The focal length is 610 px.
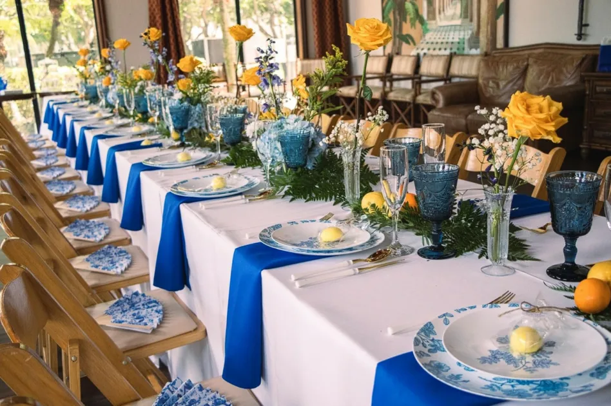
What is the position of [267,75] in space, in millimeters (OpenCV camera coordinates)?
(-126, -426, 2049)

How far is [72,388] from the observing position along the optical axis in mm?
1406

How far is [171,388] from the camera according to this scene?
1.36 meters

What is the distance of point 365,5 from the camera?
8914 mm

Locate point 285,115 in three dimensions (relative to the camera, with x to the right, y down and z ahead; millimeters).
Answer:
(-67, -301, 2100)

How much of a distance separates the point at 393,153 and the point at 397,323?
406 millimetres

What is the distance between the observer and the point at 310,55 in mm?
9578

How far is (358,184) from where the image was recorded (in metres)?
1.61

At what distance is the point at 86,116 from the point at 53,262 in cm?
305

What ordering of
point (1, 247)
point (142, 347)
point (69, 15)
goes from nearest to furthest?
point (1, 247)
point (142, 347)
point (69, 15)

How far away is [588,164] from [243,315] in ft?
15.4

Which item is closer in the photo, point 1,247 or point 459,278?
point 459,278

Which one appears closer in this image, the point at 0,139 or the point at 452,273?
the point at 452,273

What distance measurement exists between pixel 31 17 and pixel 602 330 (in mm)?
8599

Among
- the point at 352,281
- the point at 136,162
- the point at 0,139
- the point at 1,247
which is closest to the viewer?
the point at 352,281

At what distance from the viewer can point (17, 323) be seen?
103 centimetres

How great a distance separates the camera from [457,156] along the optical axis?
101 inches

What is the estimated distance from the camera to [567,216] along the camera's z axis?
112cm

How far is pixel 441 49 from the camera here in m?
7.49

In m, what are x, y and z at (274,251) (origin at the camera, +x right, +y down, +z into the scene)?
(-0.07, 0.11, 1.35)

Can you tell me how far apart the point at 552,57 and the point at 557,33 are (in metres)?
0.31

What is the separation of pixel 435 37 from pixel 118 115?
4584mm

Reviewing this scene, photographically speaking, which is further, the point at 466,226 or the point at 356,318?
the point at 466,226
